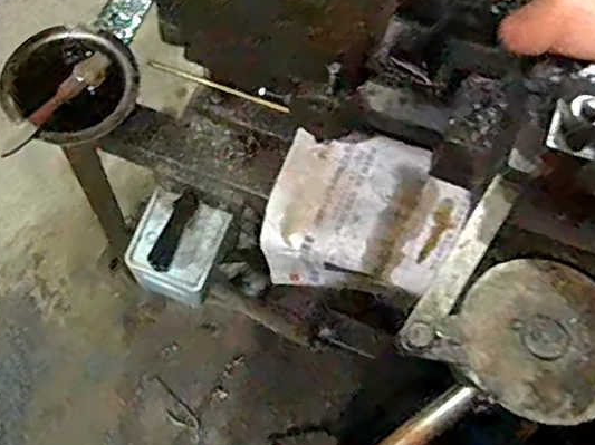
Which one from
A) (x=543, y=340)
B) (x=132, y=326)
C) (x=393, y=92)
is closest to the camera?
(x=543, y=340)

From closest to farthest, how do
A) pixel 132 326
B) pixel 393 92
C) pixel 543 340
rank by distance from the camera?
pixel 543 340
pixel 393 92
pixel 132 326

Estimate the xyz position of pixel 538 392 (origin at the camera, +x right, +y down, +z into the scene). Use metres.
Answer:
(0.143, 0.102, 0.427)

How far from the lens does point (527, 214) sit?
18.73 inches

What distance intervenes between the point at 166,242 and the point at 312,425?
2.359 feet

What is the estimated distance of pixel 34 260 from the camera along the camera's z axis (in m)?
1.296

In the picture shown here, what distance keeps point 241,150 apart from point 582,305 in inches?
13.24

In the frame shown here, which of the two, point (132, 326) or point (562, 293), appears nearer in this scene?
point (562, 293)

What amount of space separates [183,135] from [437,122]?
0.253 m

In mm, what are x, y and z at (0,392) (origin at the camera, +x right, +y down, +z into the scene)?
(-591, 340, 1220)

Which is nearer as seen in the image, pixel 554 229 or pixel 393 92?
pixel 554 229

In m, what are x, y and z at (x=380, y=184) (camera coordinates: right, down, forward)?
(0.075, -0.037, 0.624)

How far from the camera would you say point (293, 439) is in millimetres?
1239

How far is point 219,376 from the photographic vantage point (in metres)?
1.279

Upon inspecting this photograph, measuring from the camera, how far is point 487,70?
518 mm

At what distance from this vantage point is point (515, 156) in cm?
44.5

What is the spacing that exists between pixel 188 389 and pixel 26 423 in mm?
324

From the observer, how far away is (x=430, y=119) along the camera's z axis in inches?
21.10

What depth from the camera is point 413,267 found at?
2.088 feet

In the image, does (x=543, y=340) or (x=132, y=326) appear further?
(x=132, y=326)

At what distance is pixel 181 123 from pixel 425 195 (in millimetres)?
249

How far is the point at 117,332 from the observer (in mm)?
1298

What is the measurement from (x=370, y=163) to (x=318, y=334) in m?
0.518
